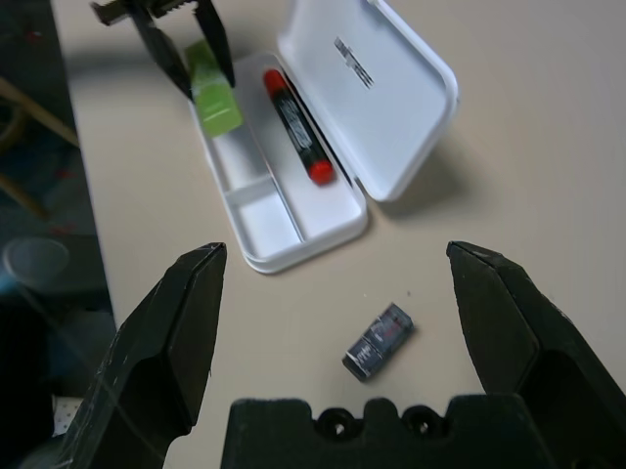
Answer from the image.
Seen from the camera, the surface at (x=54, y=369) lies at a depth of 41.0 cm.
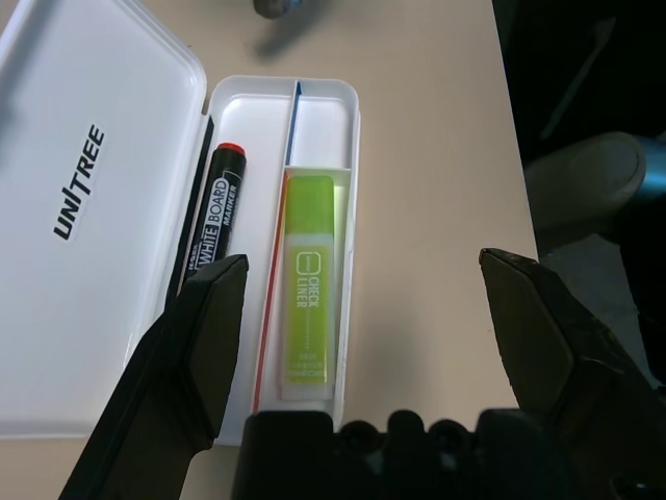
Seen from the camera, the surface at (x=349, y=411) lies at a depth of 18.1 cm.
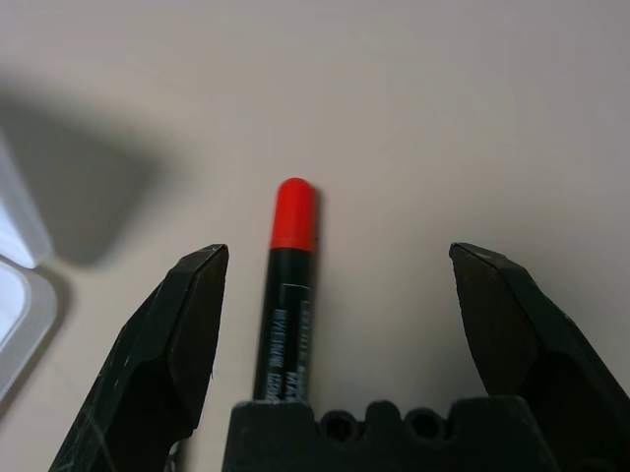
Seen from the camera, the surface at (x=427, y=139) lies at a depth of 16.7 cm.
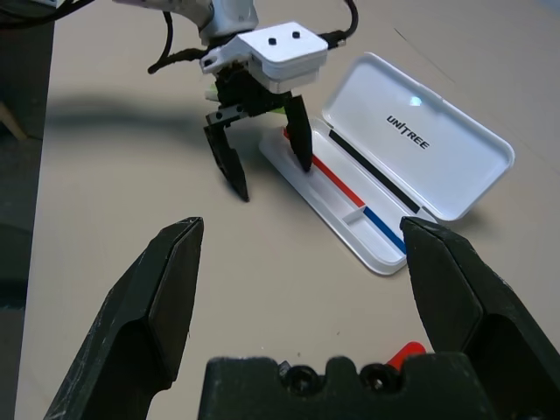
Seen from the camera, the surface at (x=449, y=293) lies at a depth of 9.0 cm.
